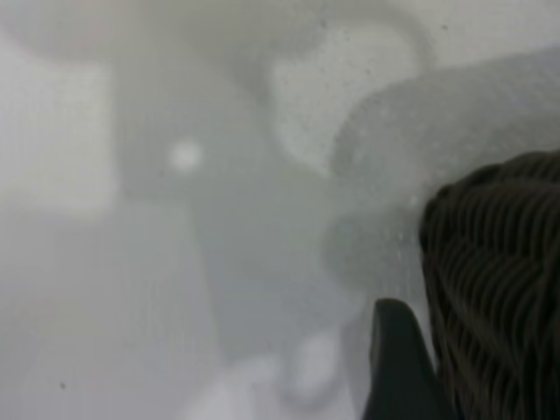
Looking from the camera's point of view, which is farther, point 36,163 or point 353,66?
point 353,66

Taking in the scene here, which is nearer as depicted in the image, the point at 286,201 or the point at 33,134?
the point at 33,134

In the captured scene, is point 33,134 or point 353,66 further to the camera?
point 353,66

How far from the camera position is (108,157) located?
0.166 m

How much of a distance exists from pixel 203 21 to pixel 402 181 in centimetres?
8.9

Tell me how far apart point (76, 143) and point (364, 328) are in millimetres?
121

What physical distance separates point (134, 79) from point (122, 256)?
5.6cm

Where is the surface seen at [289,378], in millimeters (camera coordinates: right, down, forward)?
(1, 60, 199)

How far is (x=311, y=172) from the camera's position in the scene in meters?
0.186

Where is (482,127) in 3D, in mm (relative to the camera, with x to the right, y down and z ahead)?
(74, -34, 203)

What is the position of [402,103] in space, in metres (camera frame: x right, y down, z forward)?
(0.042, -0.040, 0.191)

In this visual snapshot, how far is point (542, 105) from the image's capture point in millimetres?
209

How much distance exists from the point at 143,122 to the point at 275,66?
46 mm

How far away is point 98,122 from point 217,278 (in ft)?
0.207

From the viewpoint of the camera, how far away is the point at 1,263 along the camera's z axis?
6.44 inches

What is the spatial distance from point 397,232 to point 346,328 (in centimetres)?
4.1

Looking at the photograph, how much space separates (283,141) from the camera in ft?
0.595

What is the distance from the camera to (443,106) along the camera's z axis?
196mm

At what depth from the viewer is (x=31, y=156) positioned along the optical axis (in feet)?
0.525

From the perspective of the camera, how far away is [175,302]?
0.181 m

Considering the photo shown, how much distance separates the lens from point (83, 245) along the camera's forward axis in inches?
6.66
